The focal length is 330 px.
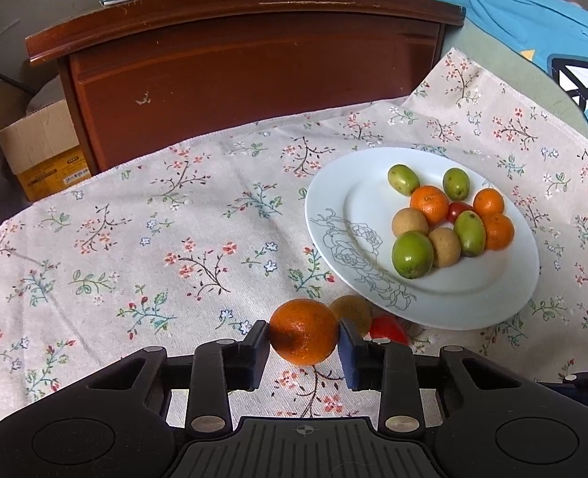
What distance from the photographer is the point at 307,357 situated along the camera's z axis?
5.37 inches

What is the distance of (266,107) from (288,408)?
0.30 meters

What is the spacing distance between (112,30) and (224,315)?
0.24 metres

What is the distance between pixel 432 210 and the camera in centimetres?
24.5

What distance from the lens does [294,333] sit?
136mm

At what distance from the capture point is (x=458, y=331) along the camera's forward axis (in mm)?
196

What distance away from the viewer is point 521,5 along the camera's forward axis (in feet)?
0.81

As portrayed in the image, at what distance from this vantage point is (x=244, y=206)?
27.3 cm

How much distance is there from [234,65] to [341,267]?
0.733ft

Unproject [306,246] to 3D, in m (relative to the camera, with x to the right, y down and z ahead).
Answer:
(0.010, 0.005, 0.249)

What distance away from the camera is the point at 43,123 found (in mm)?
324

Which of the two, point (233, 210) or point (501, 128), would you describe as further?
point (501, 128)

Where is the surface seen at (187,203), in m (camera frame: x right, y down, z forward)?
(-0.091, -0.031, 0.274)

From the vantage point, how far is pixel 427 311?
19.5 centimetres

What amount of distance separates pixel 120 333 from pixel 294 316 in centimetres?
13.0

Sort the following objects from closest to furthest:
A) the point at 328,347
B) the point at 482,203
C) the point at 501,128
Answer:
the point at 328,347, the point at 482,203, the point at 501,128

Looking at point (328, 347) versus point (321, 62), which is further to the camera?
point (321, 62)

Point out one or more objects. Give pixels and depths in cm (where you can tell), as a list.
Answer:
- dark wooden cabinet (239,65): 29.4 cm
- cherry tomato (388,329)
- white plate (483,296): 20.9 cm
- cardboard box (39,154): 34.2 cm
- brown fruit (352,311)
